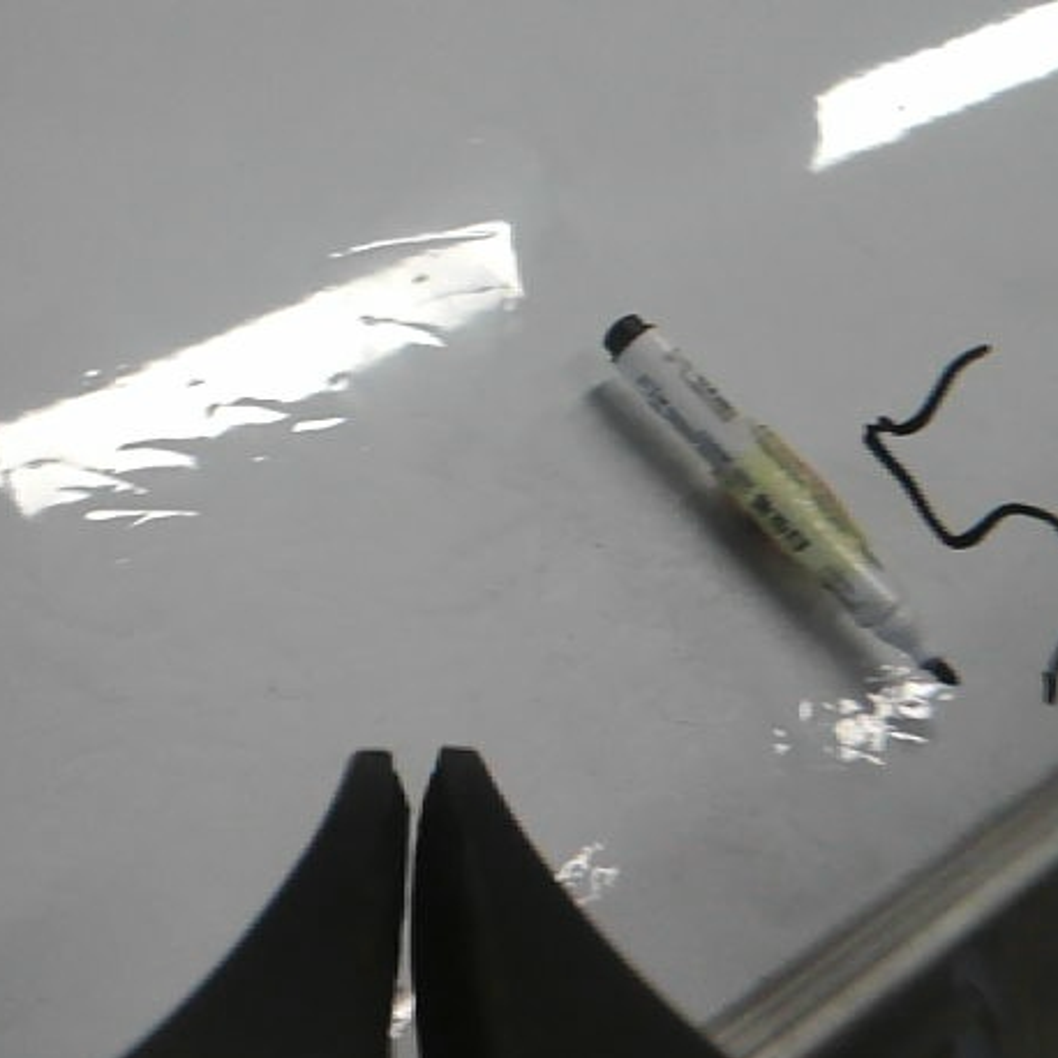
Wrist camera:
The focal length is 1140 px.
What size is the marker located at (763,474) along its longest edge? Roughly 115 millimetres at its longest.
